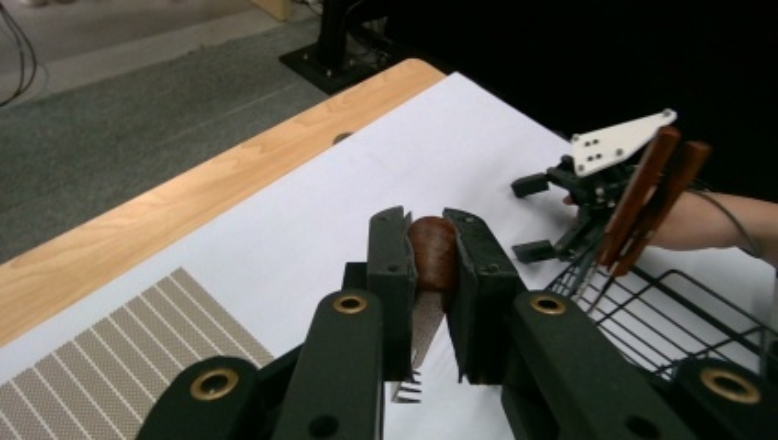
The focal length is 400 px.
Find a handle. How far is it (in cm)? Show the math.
Pixel: (433, 253)
Edge pixels: (429, 216), (445, 308)
Apparent size = sqrt((445 - 429)**2 + (308 - 216)**2) = 93 px
Actual size ~ 2.3 cm
Depth = focal length * actual size / apparent size = 400 * 2.3 / 93 = 9.9 cm
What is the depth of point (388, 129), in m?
0.508
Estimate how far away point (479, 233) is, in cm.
9.6
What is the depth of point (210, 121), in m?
1.389
